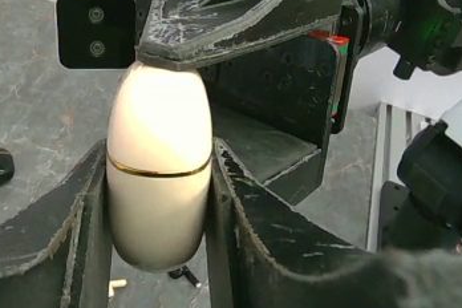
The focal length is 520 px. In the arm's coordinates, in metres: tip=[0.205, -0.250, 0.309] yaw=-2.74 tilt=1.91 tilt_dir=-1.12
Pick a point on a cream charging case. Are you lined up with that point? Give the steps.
Cream charging case: at (159, 165)
Where the gripper would land if lowered vertically: (161, 152)
Gap right in the picture ≈ -0.003 m
Gap up in the picture ≈ -0.029 m
Picture right, in the arm's axes = (cos(yaw), sin(yaw)) = (cos(-2.74), sin(-2.74)) = (-0.920, -0.391)
Picture up, in the arm's axes = (-sin(yaw), cos(yaw)) = (0.391, -0.920)
Move = gap right · picture right + gap up · picture up = -0.003 · (-0.920, -0.391) + (-0.029) · (0.391, -0.920) = (-0.009, 0.028) m
Goal = tip + move = (0.205, -0.250) + (-0.009, 0.028) = (0.196, -0.222) m
Distance to move = √((-0.009)² + 0.028²) = 0.029 m
Lined up (within 0.02 m)? 0.029 ≥ 0.02, so no
